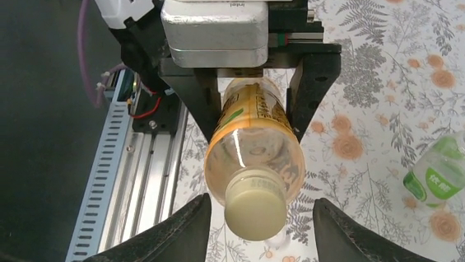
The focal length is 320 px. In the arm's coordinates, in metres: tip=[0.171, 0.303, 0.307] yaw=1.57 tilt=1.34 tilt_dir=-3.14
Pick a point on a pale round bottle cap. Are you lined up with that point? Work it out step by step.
Pale round bottle cap: at (256, 207)
Where the gripper would land if it went straight down: (261, 204)
Offset right in the picture ≈ -0.003 m
Offset up in the picture ≈ -0.002 m
Picture right, in the arm's axes = (cos(yaw), sin(yaw)) = (cos(1.57), sin(1.57)) = (0.001, 1.000)
Picture up, in the arm's axes = (-sin(yaw), cos(yaw)) = (-1.000, 0.001)
Move = offset right * picture right + offset up * picture up = -0.003 * (0.001, 1.000) + (-0.002) * (-1.000, 0.001) = (0.002, -0.003) m
Target = tip + move = (0.171, 0.303) + (0.002, -0.003) = (0.173, 0.300) m
Distance to move = sqrt(0.002^2 + (-0.003)^2) = 0.004 m
Lined up (within 0.02 m)? 0.004 < 0.02, so yes
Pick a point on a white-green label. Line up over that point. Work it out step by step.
White-green label: at (439, 182)
Where the gripper would land if it went straight down: (261, 204)
Offset right in the picture ≈ 0.205 m
Offset up in the picture ≈ 0.103 m
Picture right, in the arm's axes = (cos(yaw), sin(yaw)) = (cos(1.57), sin(1.57)) = (0.001, 1.000)
Picture up, in the arm's axes = (-sin(yaw), cos(yaw)) = (-1.000, 0.001)
Move = offset right * picture right + offset up * picture up = 0.205 * (0.001, 1.000) + 0.103 * (-1.000, 0.001) = (-0.103, 0.205) m
Target = tip + move = (0.171, 0.303) + (-0.103, 0.205) = (0.068, 0.508) m
Distance to move = sqrt((-0.103)^2 + 0.205^2) = 0.229 m
Lined up before moving (within 0.02 m)? 0.229 >= 0.02, so no
